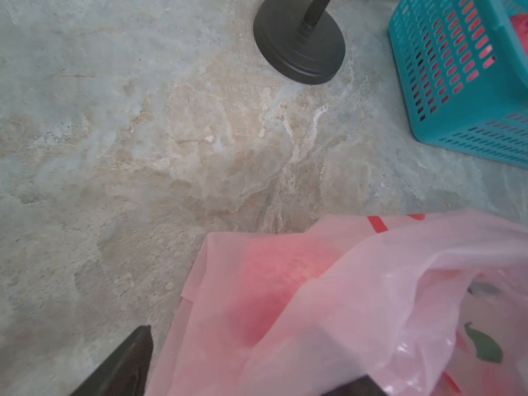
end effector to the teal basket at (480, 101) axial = 0.157m
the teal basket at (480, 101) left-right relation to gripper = right
